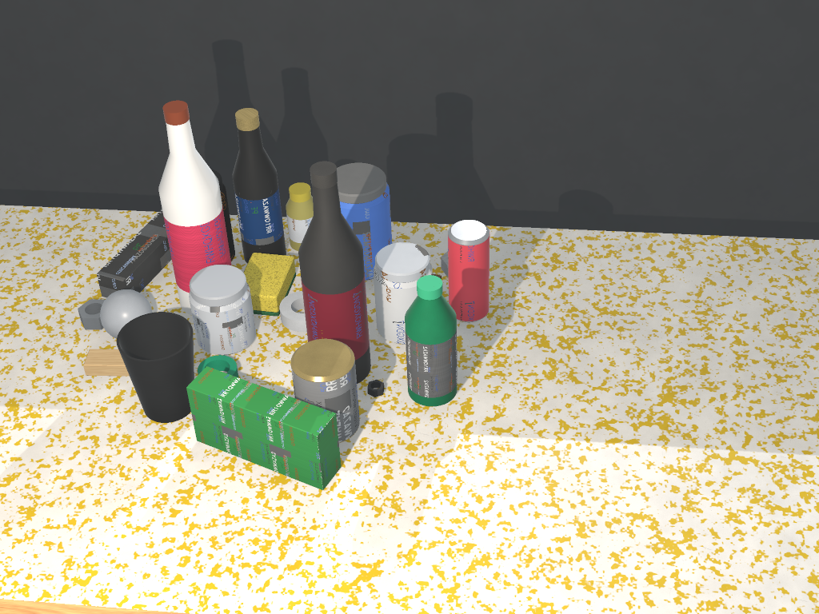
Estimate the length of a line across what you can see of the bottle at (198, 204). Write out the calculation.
Real size ≈ 7.4 cm
Endpoints: (162, 211), (220, 201)
Apparent size = √((220 - 162)² + (211 - 201)²) = 59 px
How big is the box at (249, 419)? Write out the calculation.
Real size ≈ 18.9 cm
Endpoints: (188, 396), (339, 455)
Apparent size = √((339 - 188)² + (455 - 396)²) = 162 px
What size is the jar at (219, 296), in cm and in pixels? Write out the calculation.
Real size ≈ 11.4 cm
Endpoints: (214, 265), (230, 354)
Apparent size = √((230 - 214)² + (354 - 265)²) = 90 px
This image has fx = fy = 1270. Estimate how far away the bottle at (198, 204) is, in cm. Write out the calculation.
Distance from the camera = focal length · real size / apparent size = 1270 · 7.4 / 59 = 159.3 cm
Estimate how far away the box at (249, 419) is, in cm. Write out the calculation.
Distance from the camera = focal length · real size / apparent size = 1270 · 18.9 / 162 = 148.2 cm
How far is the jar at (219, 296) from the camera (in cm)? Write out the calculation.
Distance from the camera = focal length · real size / apparent size = 1270 · 11.4 / 90 = 160.9 cm
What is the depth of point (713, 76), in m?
1.97
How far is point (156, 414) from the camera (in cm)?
153.9
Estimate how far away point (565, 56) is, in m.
1.98
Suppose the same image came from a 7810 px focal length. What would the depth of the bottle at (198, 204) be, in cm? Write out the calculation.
Distance from the camera = focal length · real size / apparent size = 7810 · 7.4 / 59 = 979.6 cm
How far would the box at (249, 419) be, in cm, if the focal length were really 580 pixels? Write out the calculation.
Distance from the camera = focal length · real size / apparent size = 580 · 18.9 / 162 = 67.7 cm
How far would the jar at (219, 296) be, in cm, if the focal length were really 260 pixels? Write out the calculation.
Distance from the camera = focal length · real size / apparent size = 260 · 11.4 / 90 = 32.9 cm
